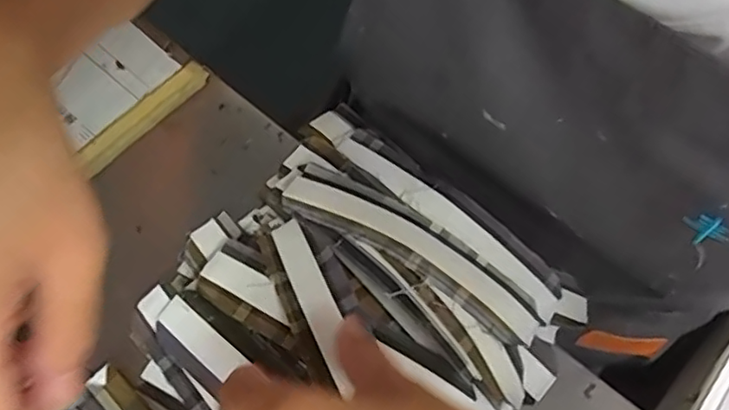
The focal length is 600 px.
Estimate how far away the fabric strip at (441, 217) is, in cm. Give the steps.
Edges: (327, 112), (583, 324)
True size ≈ 17.4 cm
Apparent size = √((583 − 327)² + (324 − 112)²) = 332 px
Distance = focal length × true size ÷ apparent size = 600 × 17.4 ÷ 332 = 31.4 cm
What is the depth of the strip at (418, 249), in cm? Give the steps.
Edges: (293, 180), (536, 330)
True size ≈ 14.0 cm
Apparent size = √((536 − 293)² + (330 − 180)²) = 286 px
Distance = focal length × true size ÷ apparent size = 600 × 14.0 ÷ 286 = 29.4 cm
